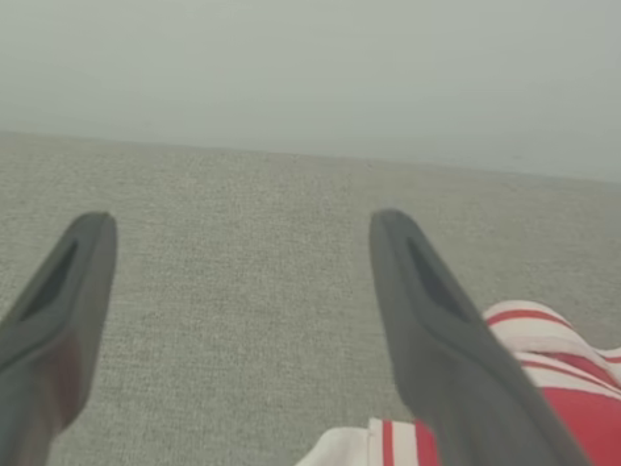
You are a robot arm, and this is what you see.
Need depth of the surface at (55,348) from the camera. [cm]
about 7.6 cm
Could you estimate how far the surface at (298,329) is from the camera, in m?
about 0.291 m
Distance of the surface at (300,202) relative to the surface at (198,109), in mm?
about 247 mm
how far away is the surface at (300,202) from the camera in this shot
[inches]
about 15.3 in
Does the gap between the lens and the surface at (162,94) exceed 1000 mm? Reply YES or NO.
NO
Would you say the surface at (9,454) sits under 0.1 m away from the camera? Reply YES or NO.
YES
